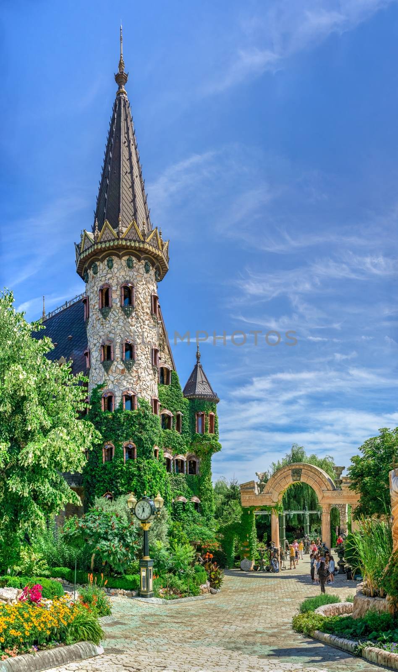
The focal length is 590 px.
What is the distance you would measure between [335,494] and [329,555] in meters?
8.53

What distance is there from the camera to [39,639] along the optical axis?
11.9m

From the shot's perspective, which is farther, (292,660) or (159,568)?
(159,568)

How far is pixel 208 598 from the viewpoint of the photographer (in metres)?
25.0

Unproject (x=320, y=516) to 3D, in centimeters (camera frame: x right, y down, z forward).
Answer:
(1042, 1545, 5062)

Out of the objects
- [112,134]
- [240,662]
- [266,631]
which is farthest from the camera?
[112,134]

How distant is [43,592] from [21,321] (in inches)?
354

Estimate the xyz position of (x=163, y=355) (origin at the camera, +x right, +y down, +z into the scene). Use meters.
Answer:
(-2.30, 1.29, 38.34)

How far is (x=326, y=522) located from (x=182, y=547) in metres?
13.6

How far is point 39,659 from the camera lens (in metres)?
11.2

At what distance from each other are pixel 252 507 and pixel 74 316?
1853 cm

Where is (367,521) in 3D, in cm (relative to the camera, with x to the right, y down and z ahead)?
(471, 519, 1652)

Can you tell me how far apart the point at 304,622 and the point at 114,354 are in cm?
2082

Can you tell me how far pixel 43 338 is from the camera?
2262 centimetres

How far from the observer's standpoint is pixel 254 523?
126ft

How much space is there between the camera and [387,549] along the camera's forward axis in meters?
14.6

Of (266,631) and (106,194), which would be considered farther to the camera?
(106,194)

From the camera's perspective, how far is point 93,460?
32156 millimetres

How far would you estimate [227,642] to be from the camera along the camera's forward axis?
14.2 meters

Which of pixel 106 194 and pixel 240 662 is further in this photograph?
pixel 106 194

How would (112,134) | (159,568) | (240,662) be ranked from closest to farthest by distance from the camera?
(240,662) → (159,568) → (112,134)

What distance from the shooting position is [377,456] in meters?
29.8

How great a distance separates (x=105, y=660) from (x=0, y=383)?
10000 millimetres
